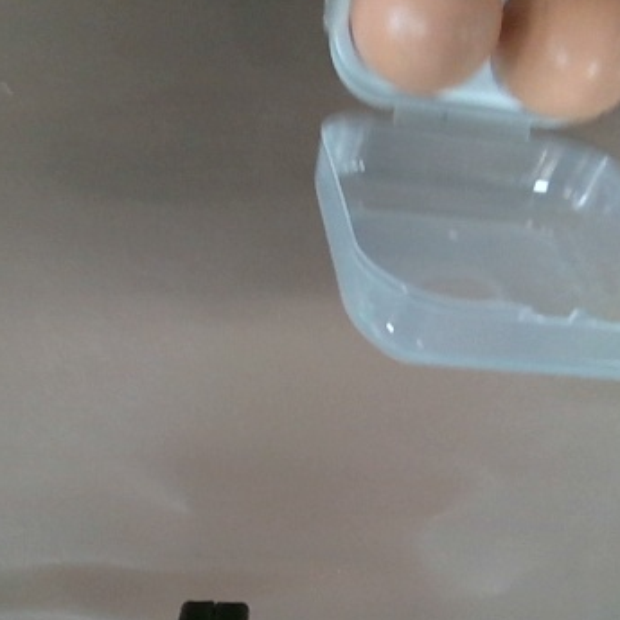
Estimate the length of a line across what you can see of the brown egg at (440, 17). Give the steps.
Real size: about 4.2 cm
Opposite edges: (351, 17), (500, 17)
Size in pixels = 500 - 351 = 149 px
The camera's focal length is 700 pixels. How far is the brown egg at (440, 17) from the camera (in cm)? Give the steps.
Distance from the camera = focal length * real size / size in pixels = 700 * 4.2 / 149 = 19.7 cm
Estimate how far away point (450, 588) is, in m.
0.578
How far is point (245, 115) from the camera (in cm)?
26.6
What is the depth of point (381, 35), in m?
0.201
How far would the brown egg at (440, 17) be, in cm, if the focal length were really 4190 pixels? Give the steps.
Distance from the camera = focal length * real size / size in pixels = 4190 * 4.2 / 149 = 118.1 cm
